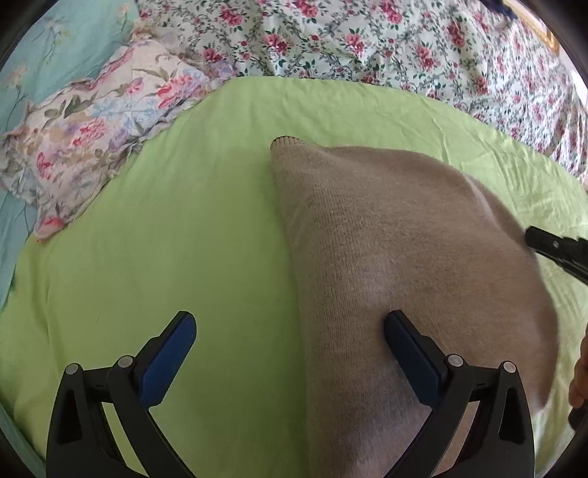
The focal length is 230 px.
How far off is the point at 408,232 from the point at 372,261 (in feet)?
0.12

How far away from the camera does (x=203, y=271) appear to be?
0.582ft

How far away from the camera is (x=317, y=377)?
3.86 inches

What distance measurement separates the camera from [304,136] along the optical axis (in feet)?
0.88

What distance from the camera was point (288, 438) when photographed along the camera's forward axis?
0.359 feet

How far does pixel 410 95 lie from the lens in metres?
0.33

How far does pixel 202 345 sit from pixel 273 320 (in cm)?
5.6

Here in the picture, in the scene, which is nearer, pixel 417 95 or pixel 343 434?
pixel 343 434

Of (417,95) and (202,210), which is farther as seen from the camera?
(417,95)

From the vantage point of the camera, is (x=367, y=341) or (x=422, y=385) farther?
(x=367, y=341)

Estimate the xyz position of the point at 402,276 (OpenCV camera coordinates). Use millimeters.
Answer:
(61, 16, 112)

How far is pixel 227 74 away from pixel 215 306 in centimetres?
45.5

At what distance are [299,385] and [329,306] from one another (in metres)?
0.07

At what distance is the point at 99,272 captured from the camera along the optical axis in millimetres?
176

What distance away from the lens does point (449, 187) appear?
15.9 cm

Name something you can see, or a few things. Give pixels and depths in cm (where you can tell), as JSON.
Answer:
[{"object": "beige knitted garment", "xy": [397, 265], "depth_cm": 11.5}, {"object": "floral quilt", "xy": [367, 40]}, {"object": "green sheet", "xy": [183, 228], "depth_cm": 20.1}, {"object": "floral pillow", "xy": [92, 128]}, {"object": "teal floral cover", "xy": [48, 55]}]

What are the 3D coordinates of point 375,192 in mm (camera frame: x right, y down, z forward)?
(60, -39, 150)

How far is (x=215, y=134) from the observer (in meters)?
0.27
